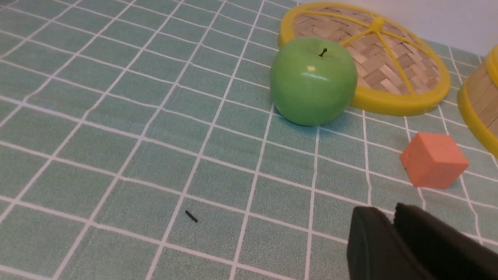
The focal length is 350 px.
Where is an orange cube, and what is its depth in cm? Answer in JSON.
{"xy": [434, 162], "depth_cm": 29.2}
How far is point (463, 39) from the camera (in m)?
0.52
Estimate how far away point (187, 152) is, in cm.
28.2
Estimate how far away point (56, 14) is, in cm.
37.4
